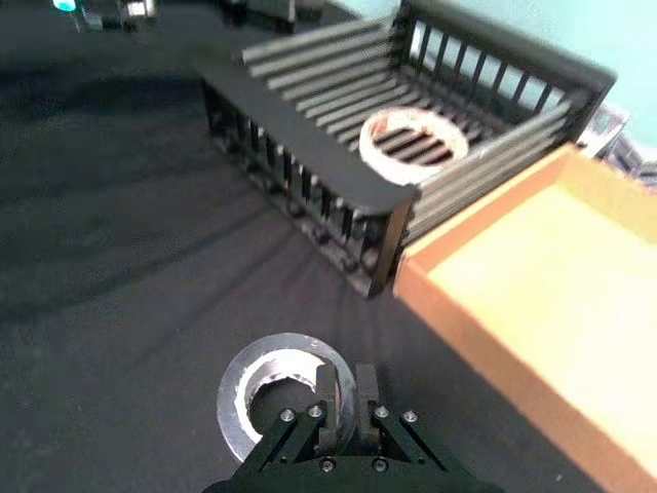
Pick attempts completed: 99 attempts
camera to the surface at [370, 131] longer than camera to the surface at [46, 397]? Answer: Yep.
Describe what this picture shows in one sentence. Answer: A black robot gripper reaches toward a roll of tape on a dark cloth, with a black slatted rack holding another roll and an open cardboard box nearby.
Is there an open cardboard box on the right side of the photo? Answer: Yes, an open cardboard box is on the right.
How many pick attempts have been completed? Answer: 99 attempts
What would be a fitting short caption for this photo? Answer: Gripper at a tape roll beside a black rack
